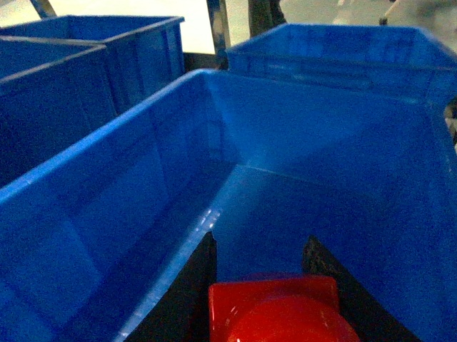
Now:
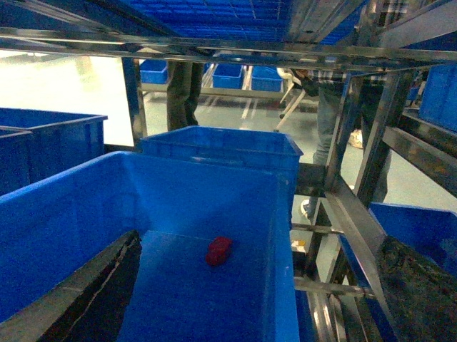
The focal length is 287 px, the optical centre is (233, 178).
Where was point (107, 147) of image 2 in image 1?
[186, 56]
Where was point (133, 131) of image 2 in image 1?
[213, 33]
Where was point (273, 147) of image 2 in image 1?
[395, 49]
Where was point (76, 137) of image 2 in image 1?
[153, 46]
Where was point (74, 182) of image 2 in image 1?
[152, 116]
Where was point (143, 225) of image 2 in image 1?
[231, 157]
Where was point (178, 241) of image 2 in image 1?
[273, 180]
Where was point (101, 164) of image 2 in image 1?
[181, 89]
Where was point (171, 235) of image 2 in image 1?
[264, 172]
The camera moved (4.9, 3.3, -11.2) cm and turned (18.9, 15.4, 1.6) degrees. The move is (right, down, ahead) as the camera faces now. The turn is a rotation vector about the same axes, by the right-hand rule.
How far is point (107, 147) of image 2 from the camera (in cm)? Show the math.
Match in image 1: (186, 56)
Lens distortion: small
Without the rotation = (186, 56) rotated by (-18.9, -15.4, -1.6) degrees = (106, 155)
Parallax in y = 155 - 147 = 8 px, too small to triangulate
Estimated depth ≈ 104.7 cm
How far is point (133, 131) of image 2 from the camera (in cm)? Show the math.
Match in image 1: (213, 33)
Lens distortion: small
Without the rotation = (213, 33) rotated by (-18.9, -15.4, -1.6) degrees = (135, 136)
Parallax in y = 136 - 131 = 5 px, too small to triangulate
Estimated depth ≈ 97.7 cm
